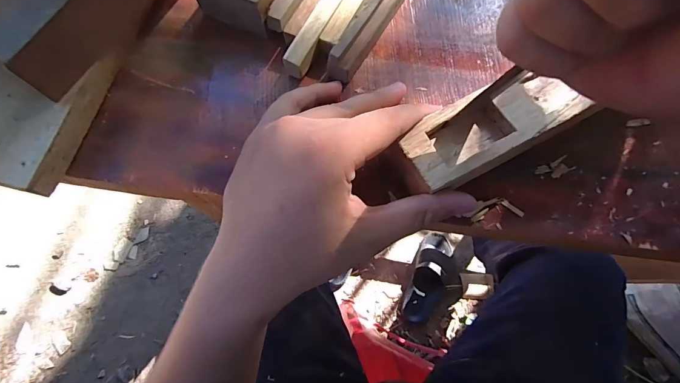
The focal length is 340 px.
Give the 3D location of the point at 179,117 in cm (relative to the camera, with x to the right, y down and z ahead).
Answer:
(-10.9, -5.1, 23.3)

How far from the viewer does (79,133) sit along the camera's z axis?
22.5cm

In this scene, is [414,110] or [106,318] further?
[106,318]

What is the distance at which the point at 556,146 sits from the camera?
218mm

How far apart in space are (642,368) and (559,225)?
108.9 centimetres

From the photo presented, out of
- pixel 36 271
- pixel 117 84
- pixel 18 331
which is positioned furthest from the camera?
pixel 36 271

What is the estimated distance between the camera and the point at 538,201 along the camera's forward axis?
211 millimetres

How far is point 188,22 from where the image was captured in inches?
10.15

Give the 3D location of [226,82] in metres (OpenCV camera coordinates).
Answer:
(-0.081, -0.078, 0.243)

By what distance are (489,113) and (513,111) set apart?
0.014 meters

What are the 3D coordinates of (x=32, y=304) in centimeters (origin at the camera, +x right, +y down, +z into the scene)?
(-92.9, 34.0, 104.3)

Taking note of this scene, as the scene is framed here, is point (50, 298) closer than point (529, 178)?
No

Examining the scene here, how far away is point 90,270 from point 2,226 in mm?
349

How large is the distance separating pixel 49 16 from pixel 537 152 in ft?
0.987

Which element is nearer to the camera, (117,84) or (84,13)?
(84,13)

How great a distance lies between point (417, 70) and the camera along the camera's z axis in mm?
240

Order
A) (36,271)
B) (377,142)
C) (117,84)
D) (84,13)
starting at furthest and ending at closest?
(36,271) > (117,84) > (84,13) > (377,142)

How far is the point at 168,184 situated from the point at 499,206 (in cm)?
21.2

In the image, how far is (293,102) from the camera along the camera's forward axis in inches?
8.35

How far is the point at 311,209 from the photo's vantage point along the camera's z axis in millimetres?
159

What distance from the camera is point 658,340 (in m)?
0.859

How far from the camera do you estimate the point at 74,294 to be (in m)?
1.073

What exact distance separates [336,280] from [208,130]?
2.825 feet
